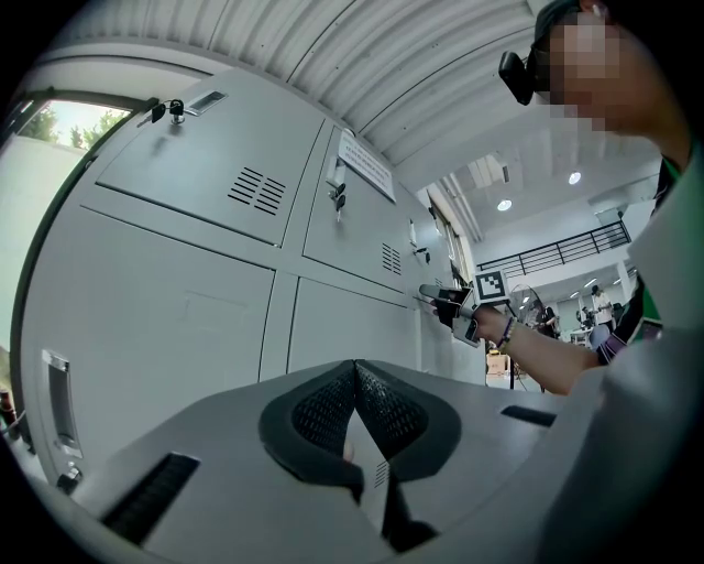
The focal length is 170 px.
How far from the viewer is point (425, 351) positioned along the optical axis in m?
0.38

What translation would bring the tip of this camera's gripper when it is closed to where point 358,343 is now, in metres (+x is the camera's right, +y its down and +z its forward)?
(0.003, 0.044, 0.140)

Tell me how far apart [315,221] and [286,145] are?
162 millimetres

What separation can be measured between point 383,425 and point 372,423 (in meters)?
0.01

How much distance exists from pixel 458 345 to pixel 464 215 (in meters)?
5.64

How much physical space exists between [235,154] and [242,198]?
81 millimetres

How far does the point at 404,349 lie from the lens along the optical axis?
32.7cm

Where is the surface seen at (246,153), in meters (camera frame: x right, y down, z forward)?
(-0.154, -0.188, 0.187)

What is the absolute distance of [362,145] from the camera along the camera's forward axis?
1.399ft

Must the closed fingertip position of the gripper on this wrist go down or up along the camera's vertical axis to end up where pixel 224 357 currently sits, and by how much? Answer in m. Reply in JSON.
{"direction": "down", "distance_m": 0.023}

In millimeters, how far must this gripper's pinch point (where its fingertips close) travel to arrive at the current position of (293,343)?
109

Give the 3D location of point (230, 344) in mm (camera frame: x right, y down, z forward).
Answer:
(-121, 64, 140)

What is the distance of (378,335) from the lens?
285 mm

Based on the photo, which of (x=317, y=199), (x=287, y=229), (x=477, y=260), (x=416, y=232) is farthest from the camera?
(x=477, y=260)

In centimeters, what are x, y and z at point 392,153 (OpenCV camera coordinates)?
(39.9, -123.6, 136.4)

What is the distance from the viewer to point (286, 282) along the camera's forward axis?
7.77 inches

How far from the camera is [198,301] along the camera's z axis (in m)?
0.13

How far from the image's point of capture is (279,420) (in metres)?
0.05

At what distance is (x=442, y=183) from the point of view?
3.65 m

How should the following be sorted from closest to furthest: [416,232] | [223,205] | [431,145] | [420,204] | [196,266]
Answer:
[196,266] → [223,205] → [416,232] → [420,204] → [431,145]

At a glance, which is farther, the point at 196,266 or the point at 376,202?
the point at 376,202

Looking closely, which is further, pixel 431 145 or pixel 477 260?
pixel 477 260

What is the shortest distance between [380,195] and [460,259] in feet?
18.41

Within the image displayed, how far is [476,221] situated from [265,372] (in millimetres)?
6743

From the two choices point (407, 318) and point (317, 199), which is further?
point (407, 318)

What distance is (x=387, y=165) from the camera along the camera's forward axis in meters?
1.40

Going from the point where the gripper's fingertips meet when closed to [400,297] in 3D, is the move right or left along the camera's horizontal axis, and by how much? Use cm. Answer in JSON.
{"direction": "right", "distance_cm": 10.3}
